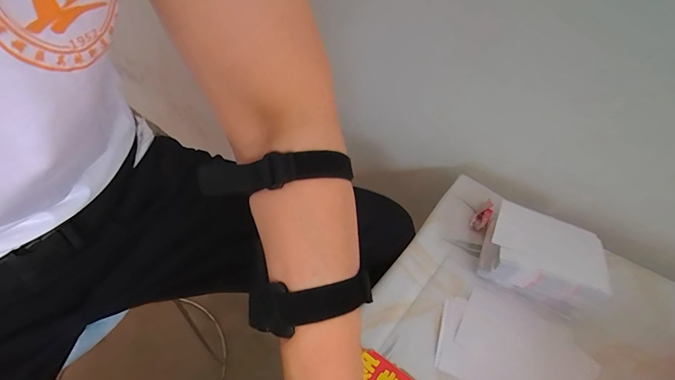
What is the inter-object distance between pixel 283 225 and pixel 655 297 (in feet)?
1.434

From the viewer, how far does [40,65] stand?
0.158 meters

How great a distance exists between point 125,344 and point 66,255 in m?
0.610

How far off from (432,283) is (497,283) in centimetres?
7.4

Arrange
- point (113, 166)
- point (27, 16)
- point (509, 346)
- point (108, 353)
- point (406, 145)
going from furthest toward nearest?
point (108, 353) → point (406, 145) → point (509, 346) → point (113, 166) → point (27, 16)

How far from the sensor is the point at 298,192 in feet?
0.708

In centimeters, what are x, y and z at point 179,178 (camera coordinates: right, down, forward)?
(-18.5, -1.4, 41.5)

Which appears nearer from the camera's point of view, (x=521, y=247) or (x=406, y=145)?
(x=521, y=247)

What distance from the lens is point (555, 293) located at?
1.230 feet

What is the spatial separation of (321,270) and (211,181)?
10.74 inches

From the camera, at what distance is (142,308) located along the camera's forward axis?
82.2 cm

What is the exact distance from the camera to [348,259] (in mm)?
232

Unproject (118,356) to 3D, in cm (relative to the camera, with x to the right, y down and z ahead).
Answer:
(-47.2, 35.8, 76.6)

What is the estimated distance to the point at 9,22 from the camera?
14.3 cm

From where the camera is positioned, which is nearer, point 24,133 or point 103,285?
point 24,133

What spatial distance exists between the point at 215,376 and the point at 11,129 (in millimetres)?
739

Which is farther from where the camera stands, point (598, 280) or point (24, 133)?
point (598, 280)

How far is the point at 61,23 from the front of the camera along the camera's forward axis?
15.4 cm

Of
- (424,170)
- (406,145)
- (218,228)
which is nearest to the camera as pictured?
(218,228)

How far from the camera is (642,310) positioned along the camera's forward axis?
1.250 feet

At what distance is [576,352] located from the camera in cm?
36.0

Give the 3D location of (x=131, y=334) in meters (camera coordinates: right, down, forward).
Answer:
(-0.460, 0.322, 0.793)

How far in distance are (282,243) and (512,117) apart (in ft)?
0.855
